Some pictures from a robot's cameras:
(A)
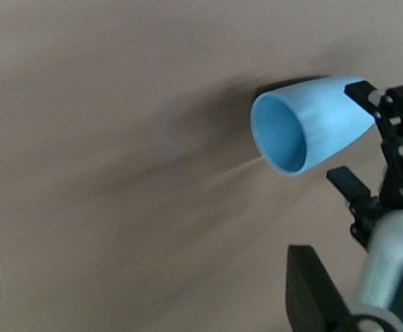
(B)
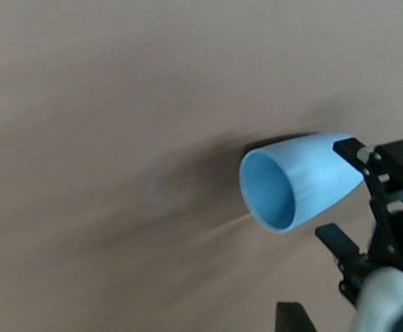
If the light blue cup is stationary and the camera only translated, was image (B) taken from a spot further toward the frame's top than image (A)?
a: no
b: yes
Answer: b
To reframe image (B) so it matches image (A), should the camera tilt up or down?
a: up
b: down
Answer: b
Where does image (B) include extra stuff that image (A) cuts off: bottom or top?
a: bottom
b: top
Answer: b
